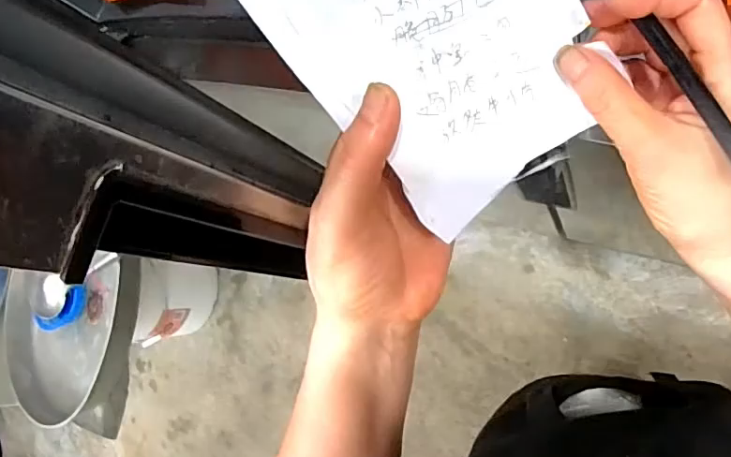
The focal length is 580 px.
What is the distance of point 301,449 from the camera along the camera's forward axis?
0.949ft

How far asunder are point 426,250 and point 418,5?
0.112 metres

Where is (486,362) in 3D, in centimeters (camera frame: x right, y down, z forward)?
(28.9, 32.6, 135.9)

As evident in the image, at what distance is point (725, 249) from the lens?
8.09 inches

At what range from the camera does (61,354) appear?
1329 mm

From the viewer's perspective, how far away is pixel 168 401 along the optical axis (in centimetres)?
171.1

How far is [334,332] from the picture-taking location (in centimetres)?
26.0

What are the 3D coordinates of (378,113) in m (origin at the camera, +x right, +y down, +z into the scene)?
(0.004, -0.042, 0.210)

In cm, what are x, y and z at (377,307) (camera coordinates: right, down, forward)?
(0.5, 3.4, 24.8)

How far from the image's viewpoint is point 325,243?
229mm

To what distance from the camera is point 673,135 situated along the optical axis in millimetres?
198

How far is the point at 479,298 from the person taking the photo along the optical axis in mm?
1367

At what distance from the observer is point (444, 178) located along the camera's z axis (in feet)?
0.838
